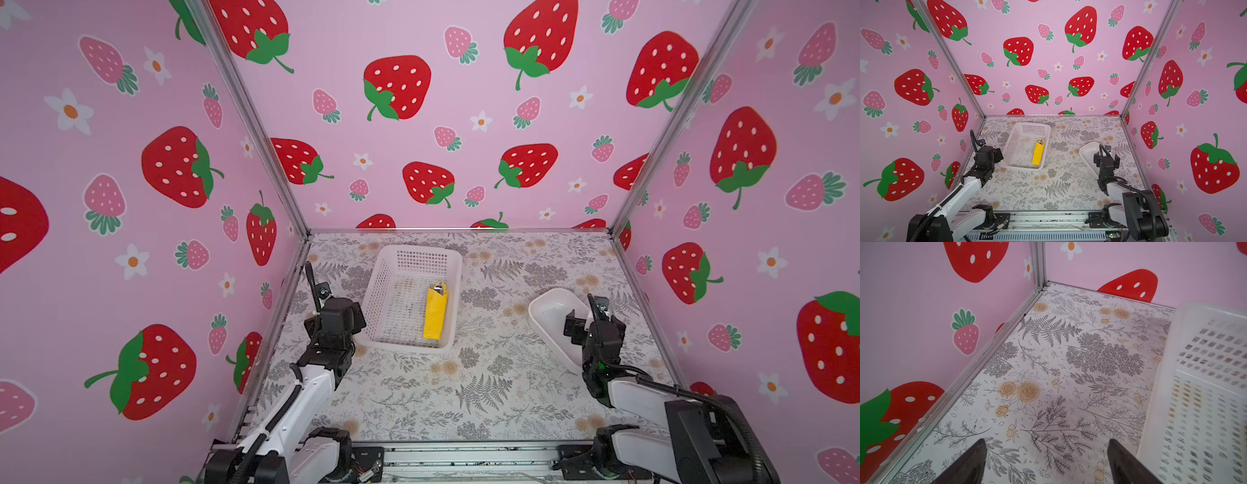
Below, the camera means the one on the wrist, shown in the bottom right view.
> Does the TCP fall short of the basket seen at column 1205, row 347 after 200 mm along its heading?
No.
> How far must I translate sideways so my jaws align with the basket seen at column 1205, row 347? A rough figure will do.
Right by 253 mm.
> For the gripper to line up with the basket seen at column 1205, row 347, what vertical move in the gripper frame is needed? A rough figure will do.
Up by 21 mm.
